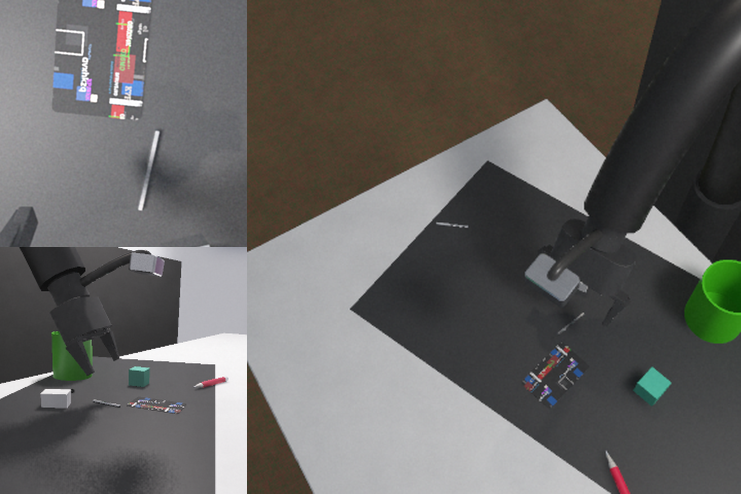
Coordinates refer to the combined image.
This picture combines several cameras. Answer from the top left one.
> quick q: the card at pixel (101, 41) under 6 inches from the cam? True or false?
False
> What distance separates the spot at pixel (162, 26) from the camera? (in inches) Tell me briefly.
7.5 inches, roughly.
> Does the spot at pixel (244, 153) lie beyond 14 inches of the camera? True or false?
False
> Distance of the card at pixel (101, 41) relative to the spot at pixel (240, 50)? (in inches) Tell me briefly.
approx 3.3 inches
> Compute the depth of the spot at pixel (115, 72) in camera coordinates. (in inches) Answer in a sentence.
That's 7.8 inches.
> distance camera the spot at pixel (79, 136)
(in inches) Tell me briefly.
Maybe 8.2 inches.
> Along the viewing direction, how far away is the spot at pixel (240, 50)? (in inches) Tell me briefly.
Approximately 7.4 inches.
